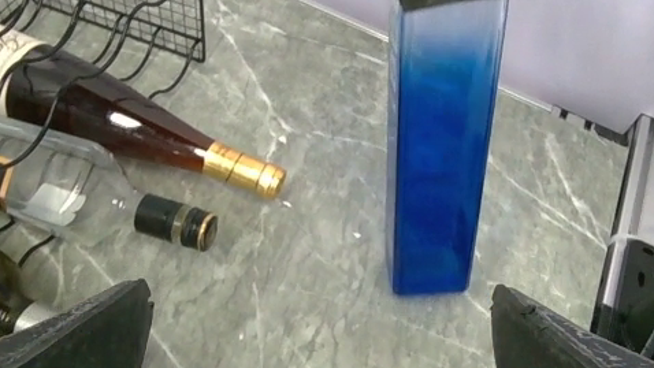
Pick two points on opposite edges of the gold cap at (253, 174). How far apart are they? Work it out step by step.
Actual size ≈ 6.6 cm
Opposite edges: (206, 156), (282, 186)
Apparent size = √((282 − 206)² + (186 − 156)²) = 82 px
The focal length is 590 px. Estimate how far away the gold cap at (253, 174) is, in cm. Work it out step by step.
Distance = focal length × actual size / apparent size = 590 × 6.6 / 82 = 47.5 cm
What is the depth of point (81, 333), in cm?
11.1
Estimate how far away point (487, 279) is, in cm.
50.9
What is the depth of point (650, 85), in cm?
64.2
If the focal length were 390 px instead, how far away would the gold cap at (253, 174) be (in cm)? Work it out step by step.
Distance = focal length × actual size / apparent size = 390 × 6.6 / 82 = 31.4 cm
